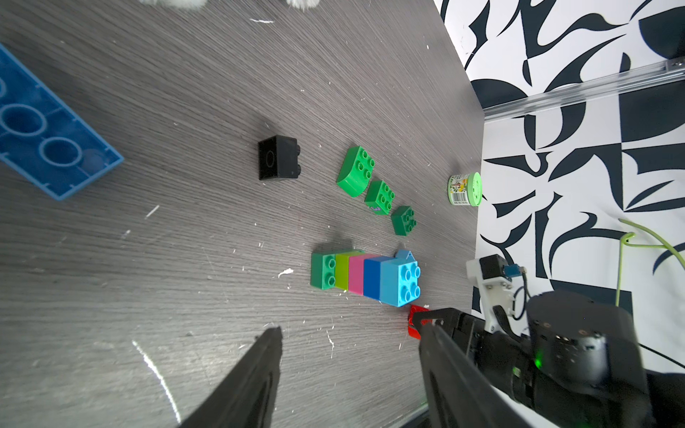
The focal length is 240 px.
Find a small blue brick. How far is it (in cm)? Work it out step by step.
Location: (372, 263)
Endpoints: (366, 296), (380, 256)
Size in the image = sqrt((380 - 366)**2 + (296 - 256)**2) = 42 px
Actual size ~ 3.7 cm
Depth = focal length * actual size / size in the image = 240 * 3.7 / 42 = 21.1 cm
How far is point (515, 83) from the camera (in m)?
0.69
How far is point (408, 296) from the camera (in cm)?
20.4
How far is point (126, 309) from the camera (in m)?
0.14
